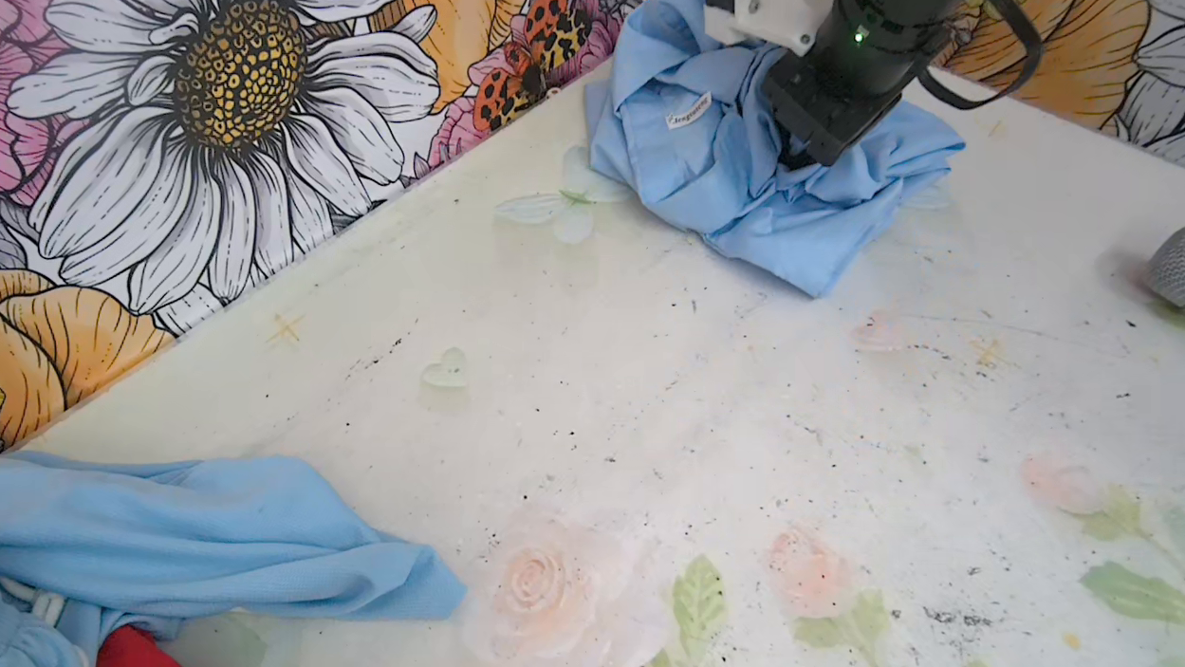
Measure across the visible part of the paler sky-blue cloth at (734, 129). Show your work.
Physical size ≈ 25.2 cm
Edge pixels: (613, 57), (890, 222)
Size in the image = √((890 − 613)² + (222 − 57)²) = 322 px
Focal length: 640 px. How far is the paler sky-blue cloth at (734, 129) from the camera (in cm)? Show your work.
Distance = focal length × physical size ÷ size in the image = 640 × 25.2 ÷ 322 = 50.1 cm
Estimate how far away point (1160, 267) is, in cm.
41.2
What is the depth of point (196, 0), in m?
0.398
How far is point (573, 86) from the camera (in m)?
0.615
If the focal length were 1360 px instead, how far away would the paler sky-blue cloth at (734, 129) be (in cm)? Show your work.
Distance = focal length × physical size ÷ size in the image = 1360 × 25.2 ÷ 322 = 106.4 cm
